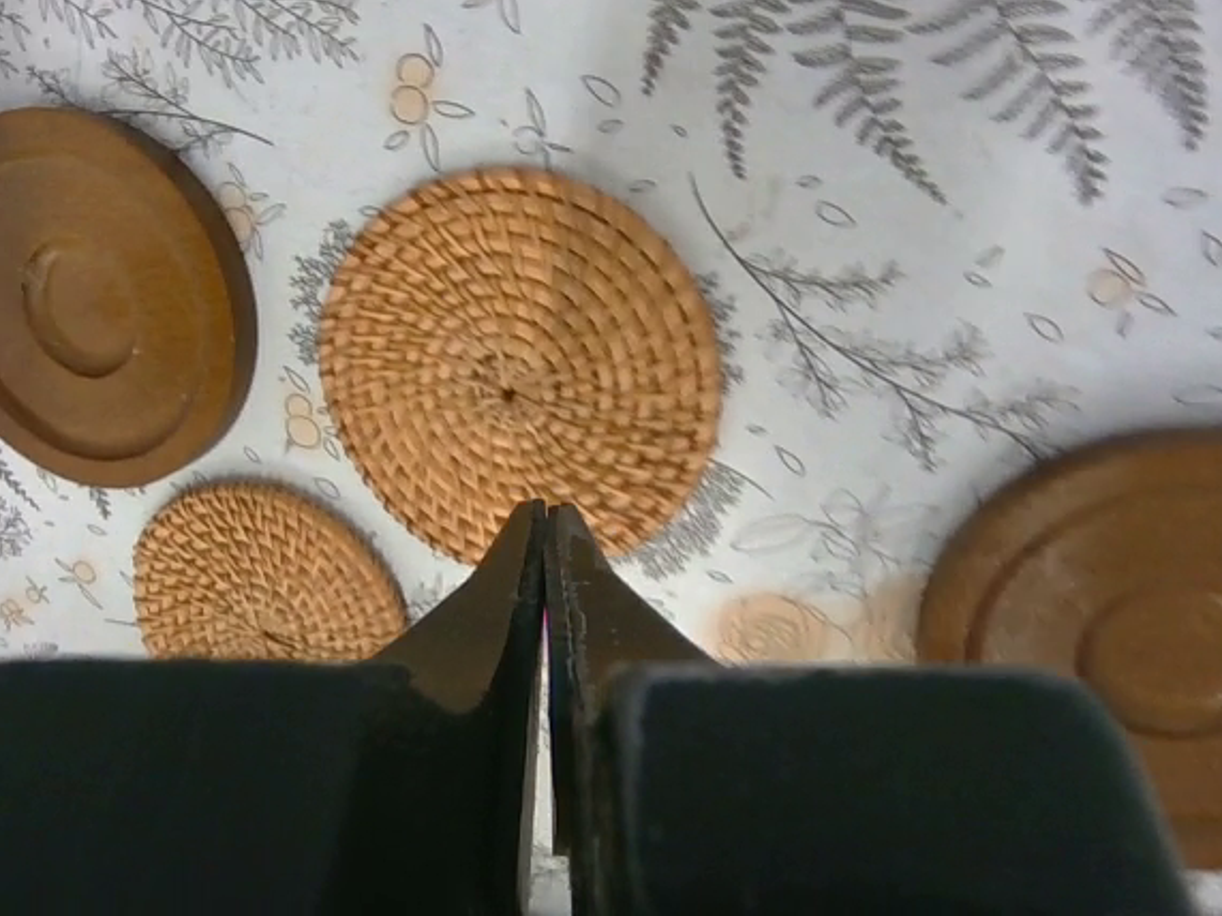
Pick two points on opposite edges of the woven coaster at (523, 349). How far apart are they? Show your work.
Real span ≈ 10.5 cm
Edge pixels: (323, 375), (718, 351)
Span in the image = √((718 - 323)² + (375 - 351)²) = 396 px
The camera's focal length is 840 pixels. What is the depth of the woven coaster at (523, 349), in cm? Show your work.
Depth = focal length · real span / span in the image = 840 · 10.5 / 396 = 22.3 cm
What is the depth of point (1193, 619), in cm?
18.5
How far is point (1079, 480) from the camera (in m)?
0.18
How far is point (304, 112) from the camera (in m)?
0.21
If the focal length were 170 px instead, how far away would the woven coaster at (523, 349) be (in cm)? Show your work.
Depth = focal length · real span / span in the image = 170 · 10.5 / 396 = 4.5 cm
